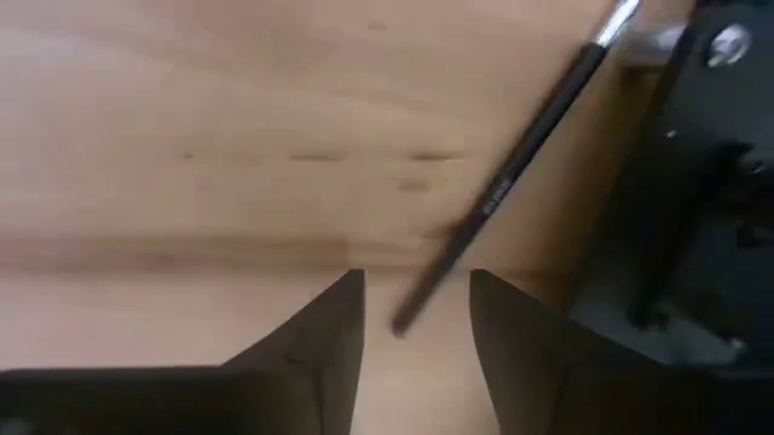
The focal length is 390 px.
Q: How far must the end effector travel sideways and vertically to aim directly at the slim dark makeup brush at pixel (514, 179)? Use inches. Answer in a sentence.
A: Lining the jaws up with the slim dark makeup brush at pixel (514, 179) requires a translation of 1.2 inches to the right and 1.0 inches up.
Q: Along the gripper's forward direction, how far do the fingertips have left to the slim dark makeup brush at pixel (514, 179)? Use inches. Answer in a sentence.
A: The forward offset of the slim dark makeup brush at pixel (514, 179) from the gripper's fingertips along the gripper's pointing direction is 1.0 inches.
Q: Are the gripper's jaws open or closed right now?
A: They are open.
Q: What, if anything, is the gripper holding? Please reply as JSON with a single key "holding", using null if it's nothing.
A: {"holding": null}
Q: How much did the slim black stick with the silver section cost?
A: I can't tell its price from a photo.
